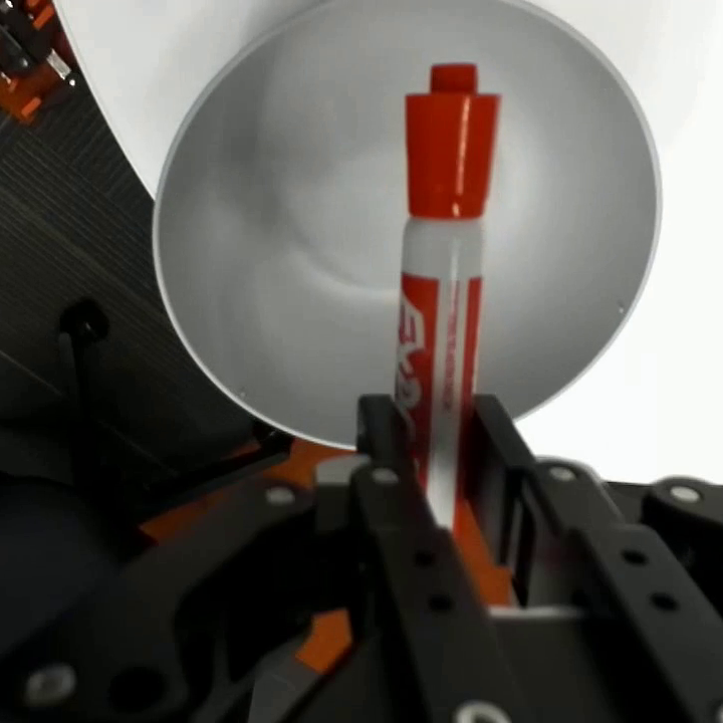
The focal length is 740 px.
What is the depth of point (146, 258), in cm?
110.4
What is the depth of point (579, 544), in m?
0.101
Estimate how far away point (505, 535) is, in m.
0.140
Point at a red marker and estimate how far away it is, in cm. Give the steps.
Pixel: (445, 251)
Edges: (400, 292), (482, 298)
Apparent size = sqrt((482 - 400)^2 + (298 - 292)^2) = 82 px
True size: about 1.7 cm
Distance from the camera = focal length * true size / apparent size = 740 * 1.7 / 82 = 15.3 cm
